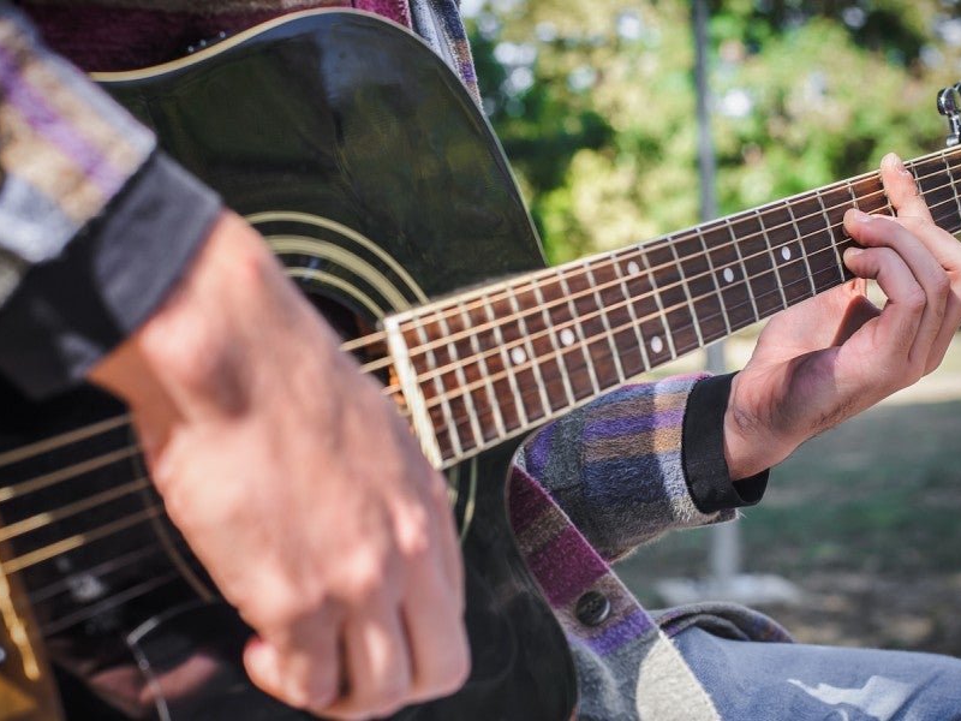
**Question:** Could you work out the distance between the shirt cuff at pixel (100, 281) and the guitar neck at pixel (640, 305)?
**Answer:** ~36.9 cm

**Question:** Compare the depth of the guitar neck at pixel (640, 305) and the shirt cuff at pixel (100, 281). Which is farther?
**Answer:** The guitar neck

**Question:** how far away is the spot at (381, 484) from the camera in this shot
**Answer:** ~58.3 cm

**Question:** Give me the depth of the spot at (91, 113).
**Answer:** ~57.2 cm

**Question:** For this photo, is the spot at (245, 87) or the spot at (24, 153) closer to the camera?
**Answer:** The spot at (24, 153)

